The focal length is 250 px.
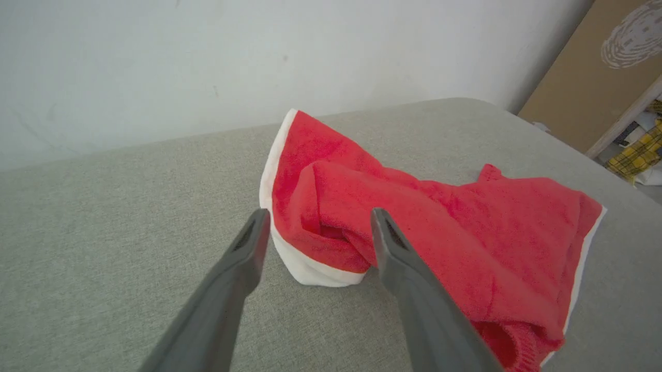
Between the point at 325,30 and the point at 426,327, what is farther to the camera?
the point at 325,30

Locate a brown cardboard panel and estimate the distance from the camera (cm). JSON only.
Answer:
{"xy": [589, 73], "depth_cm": 68.5}

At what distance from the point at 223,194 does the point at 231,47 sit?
0.921ft

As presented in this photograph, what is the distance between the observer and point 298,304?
174 millimetres

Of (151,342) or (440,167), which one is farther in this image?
(440,167)

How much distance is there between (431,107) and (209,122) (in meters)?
0.42

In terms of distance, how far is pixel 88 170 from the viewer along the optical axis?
9.67 inches

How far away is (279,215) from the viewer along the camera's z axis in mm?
192

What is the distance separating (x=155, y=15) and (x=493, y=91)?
0.88 metres

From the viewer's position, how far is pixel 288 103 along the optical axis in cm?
49.8

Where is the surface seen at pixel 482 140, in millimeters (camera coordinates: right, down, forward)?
(244, -92, 403)

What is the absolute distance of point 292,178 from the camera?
23.1 centimetres

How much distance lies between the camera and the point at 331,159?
9.92 inches

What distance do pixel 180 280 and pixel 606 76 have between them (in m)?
1.08

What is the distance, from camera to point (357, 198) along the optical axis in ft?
0.62

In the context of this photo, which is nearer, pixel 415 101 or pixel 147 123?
pixel 147 123

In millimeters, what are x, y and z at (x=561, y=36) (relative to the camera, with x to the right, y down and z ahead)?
(722, -506, 743)

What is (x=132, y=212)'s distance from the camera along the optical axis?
0.690 ft
